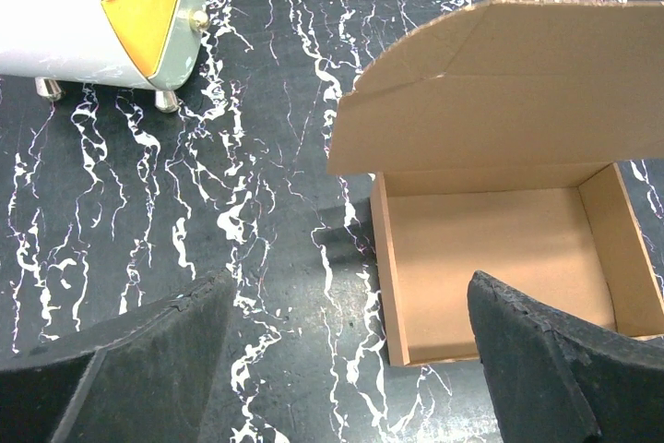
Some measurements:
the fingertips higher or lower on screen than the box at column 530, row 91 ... lower
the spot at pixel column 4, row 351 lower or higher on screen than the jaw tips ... lower
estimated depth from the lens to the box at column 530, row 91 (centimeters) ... 23
